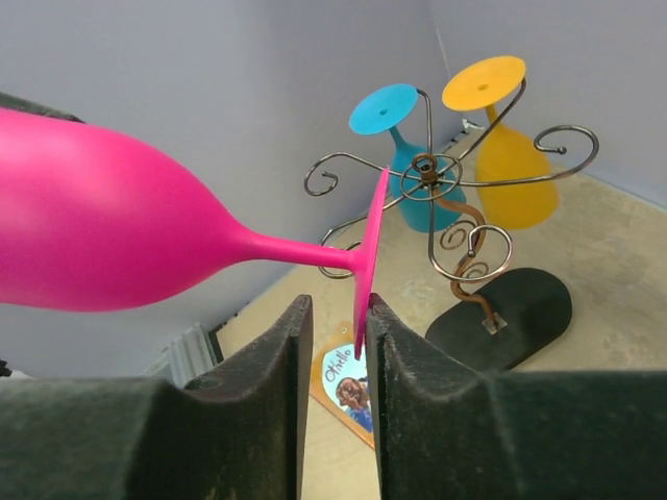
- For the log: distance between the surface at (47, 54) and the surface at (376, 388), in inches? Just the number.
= 25.8
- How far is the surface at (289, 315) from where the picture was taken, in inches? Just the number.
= 4.8
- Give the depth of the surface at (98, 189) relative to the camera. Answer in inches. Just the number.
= 5.7
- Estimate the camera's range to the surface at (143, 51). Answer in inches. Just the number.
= 22.8
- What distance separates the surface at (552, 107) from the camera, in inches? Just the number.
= 25.9
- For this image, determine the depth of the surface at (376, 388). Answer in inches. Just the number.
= 3.9
